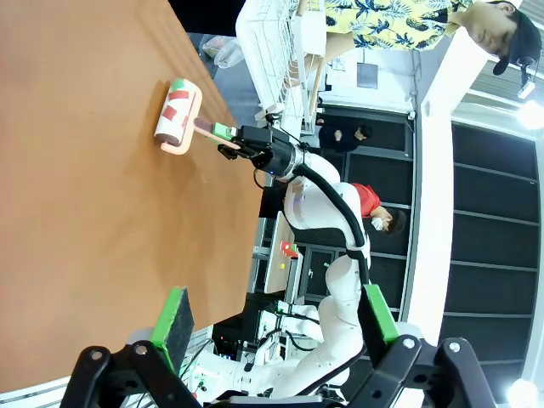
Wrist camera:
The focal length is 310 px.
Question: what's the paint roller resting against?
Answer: It's against the brown table surface.

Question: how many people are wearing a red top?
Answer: One person is wearing a red top.

Question: Report the depth value at the roller at (x=176, y=115). Answer in mm.
Answer: roughly 471mm

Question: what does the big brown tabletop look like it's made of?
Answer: Wood or wood laminate

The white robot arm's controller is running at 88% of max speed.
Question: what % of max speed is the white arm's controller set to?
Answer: 88%

